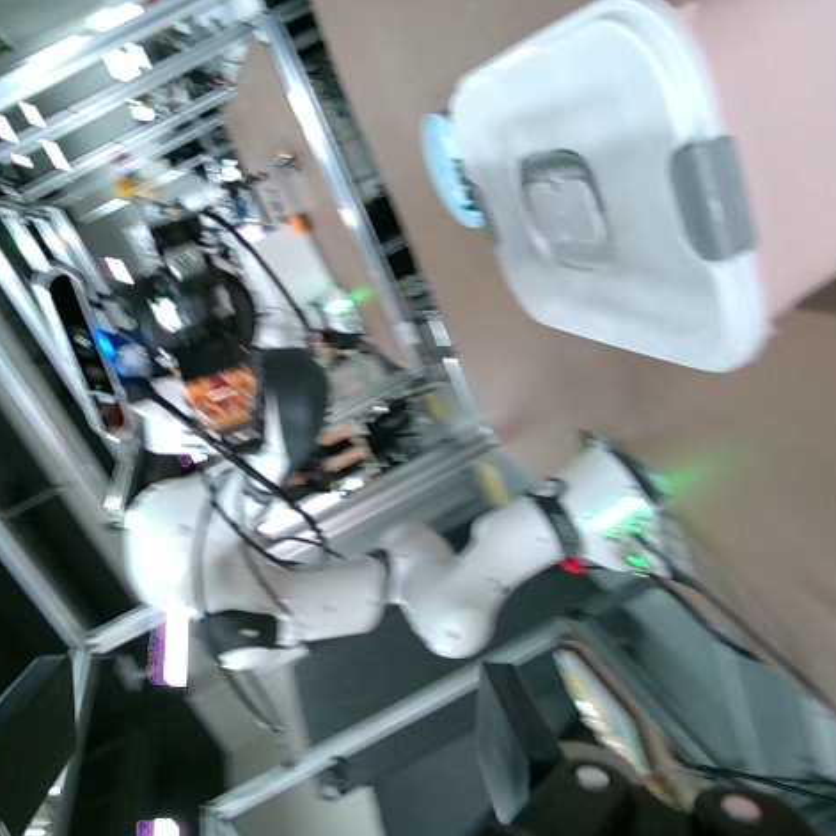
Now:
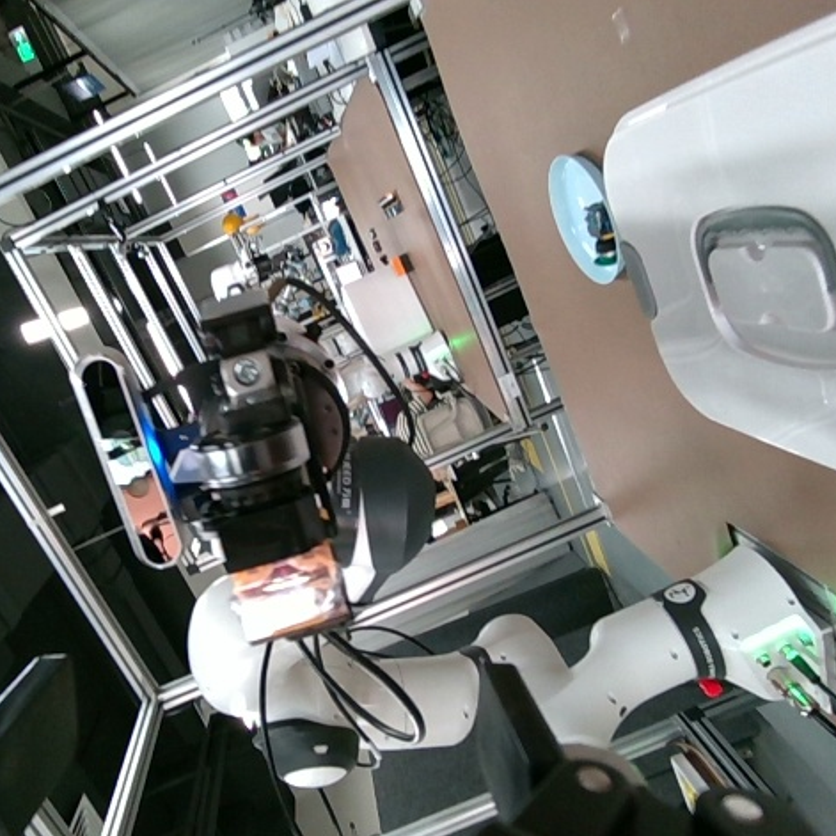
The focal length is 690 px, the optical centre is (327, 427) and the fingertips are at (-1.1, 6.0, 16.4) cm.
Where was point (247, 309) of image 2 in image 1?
[181, 220]
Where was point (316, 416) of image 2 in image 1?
[232, 313]
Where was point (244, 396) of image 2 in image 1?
[186, 279]
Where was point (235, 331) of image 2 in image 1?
[174, 232]
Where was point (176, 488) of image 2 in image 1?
[124, 380]
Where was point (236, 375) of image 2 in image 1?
[176, 267]
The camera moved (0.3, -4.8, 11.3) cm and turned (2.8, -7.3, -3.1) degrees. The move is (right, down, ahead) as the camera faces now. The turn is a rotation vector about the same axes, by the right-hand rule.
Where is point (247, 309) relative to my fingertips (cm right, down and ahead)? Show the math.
Match in image 1: (181, 220)
Lens distortion: small
Without the rotation = (181, 220) rotated by (-2.8, 7.3, 3.1) degrees = (282, 255)
Shift in y = 255 - 309 = -54 px
Pixels from centre = 255 - 427 = -172 px
Depth = (focal length * move down - pixels from centre * move ahead) / shift = (690 * (-4.8) - (-172) * 11.3) / (-54) = (-3312 - (-1943.6)) / (-54) = -1368.4 / (-54) = 25.3 cm
Right of the camera = (x - centre x) * depth / focal length = (247 - 327) * 25.3 / 690 = -2.9 cm
Down from the camera = (y - centre y) * depth / focal length = (309 - 427) * 25.3 / 690 = -4.3 cm
From the fingertips = (right, down, depth) - fingertips = (-2.9, -4.3, 25.3) - (-1.1, 6.0, 16.4) = (-1.8, -10.3, 8.9) cm
Would closing now pinch that exact spot? no
